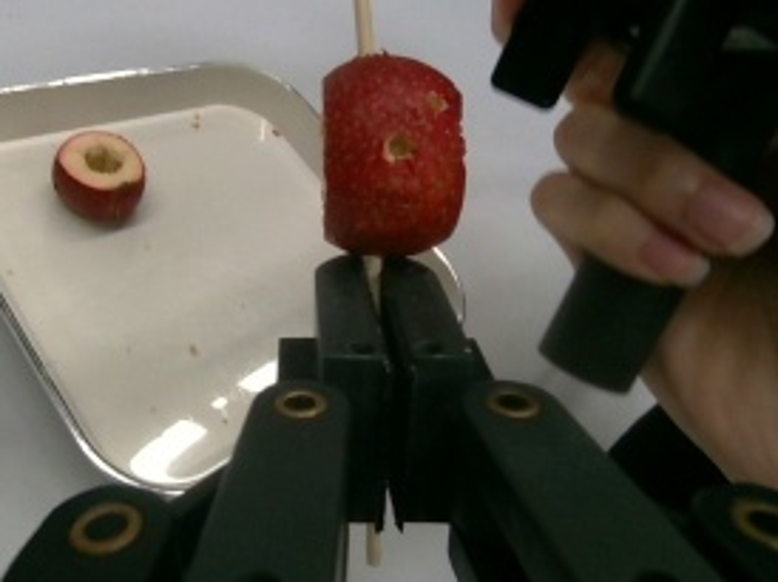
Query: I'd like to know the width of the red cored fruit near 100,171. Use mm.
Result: To grasp the red cored fruit near 100,171, the gripper must open about 28 mm.
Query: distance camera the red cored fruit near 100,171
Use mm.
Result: As far as I can tell, the red cored fruit near 100,171 is 208 mm from the camera.
